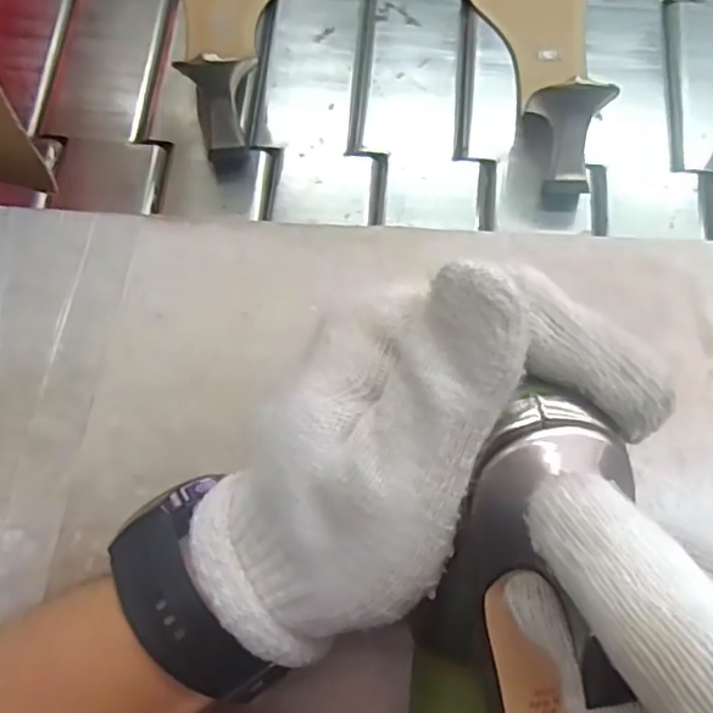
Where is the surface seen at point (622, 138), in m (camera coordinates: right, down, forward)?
(0.159, -0.131, 0.414)

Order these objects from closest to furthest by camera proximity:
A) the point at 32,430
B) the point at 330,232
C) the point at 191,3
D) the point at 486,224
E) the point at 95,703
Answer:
1. the point at 95,703
2. the point at 32,430
3. the point at 330,232
4. the point at 486,224
5. the point at 191,3

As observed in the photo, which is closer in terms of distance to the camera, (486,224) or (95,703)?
(95,703)

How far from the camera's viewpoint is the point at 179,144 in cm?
41.7

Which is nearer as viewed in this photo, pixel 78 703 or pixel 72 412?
pixel 78 703

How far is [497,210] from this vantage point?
401 mm

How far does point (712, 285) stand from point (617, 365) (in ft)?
0.573

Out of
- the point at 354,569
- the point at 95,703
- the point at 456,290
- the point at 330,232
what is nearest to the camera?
the point at 456,290

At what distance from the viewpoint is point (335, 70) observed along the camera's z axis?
0.432 meters

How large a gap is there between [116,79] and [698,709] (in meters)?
0.442

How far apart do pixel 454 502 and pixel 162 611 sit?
0.095 meters

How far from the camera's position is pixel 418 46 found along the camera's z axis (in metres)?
0.435

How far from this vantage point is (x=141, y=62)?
1.437 ft

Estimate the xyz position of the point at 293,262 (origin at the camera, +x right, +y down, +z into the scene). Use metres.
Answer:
(-0.030, -0.044, 0.327)

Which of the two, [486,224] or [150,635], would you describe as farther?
[486,224]

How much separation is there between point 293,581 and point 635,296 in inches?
8.58

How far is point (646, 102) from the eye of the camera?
423 mm

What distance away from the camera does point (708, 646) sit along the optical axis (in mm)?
120

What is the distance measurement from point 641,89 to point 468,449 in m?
0.348

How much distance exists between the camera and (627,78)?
1.400 ft

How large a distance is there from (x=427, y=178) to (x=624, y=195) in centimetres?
11.5

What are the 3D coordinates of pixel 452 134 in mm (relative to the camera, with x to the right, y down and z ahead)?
(58, -133, 417)

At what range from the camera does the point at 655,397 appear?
18.4 cm
